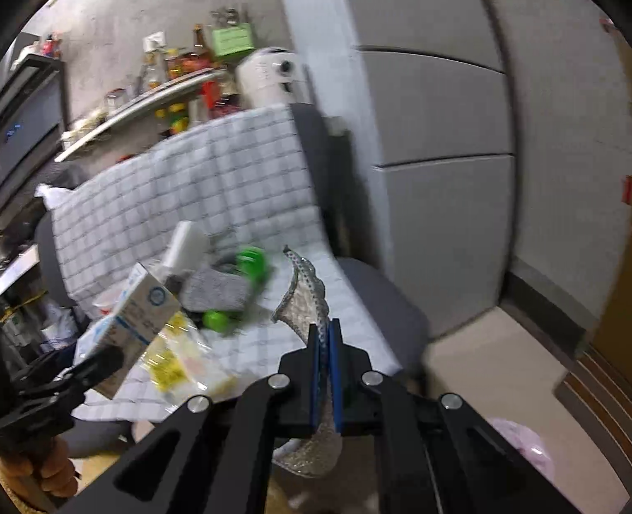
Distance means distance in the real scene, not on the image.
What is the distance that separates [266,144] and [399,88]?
30.6 centimetres

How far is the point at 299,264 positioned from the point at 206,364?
238 mm

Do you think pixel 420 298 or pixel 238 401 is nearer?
pixel 238 401

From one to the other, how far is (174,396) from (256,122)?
52.2 cm

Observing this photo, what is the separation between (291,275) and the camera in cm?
50.6

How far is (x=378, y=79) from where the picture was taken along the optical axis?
0.416 meters

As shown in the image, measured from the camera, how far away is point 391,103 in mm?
442

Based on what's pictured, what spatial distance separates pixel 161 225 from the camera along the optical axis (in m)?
0.472

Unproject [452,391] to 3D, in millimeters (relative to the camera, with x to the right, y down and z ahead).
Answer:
(408, 397, 610)

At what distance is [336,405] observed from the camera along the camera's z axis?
0.229 feet

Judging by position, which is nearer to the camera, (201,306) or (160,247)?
(201,306)

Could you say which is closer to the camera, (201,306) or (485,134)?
(201,306)

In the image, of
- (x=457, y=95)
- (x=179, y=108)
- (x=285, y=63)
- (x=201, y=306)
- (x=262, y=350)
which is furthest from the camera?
(x=179, y=108)

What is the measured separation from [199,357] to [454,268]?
68.0 centimetres

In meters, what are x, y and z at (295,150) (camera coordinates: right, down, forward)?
(-0.044, -0.221, 0.496)

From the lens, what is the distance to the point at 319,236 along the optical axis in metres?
0.543

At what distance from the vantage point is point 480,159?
544 mm

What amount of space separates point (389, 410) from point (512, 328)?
100.6cm

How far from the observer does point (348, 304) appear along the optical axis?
1.199 ft

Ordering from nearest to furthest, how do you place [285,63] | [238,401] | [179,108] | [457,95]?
[238,401], [457,95], [285,63], [179,108]

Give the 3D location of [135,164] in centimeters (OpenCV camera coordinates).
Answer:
(-40.3, -21.3, 44.1)

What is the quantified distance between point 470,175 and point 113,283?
0.927 m

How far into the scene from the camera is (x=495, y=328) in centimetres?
75.6
